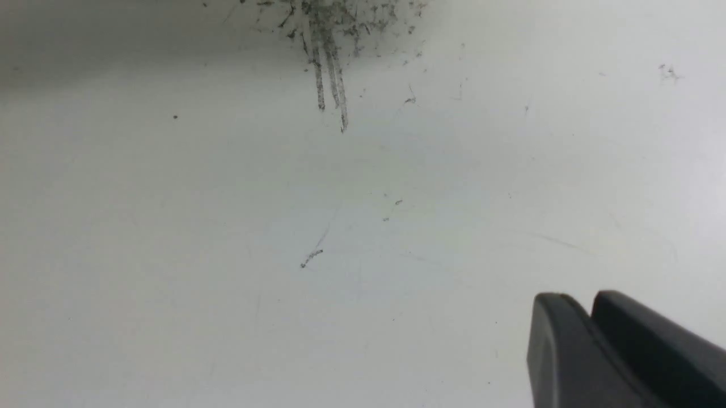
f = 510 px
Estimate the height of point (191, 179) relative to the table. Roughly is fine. 0 centimeters
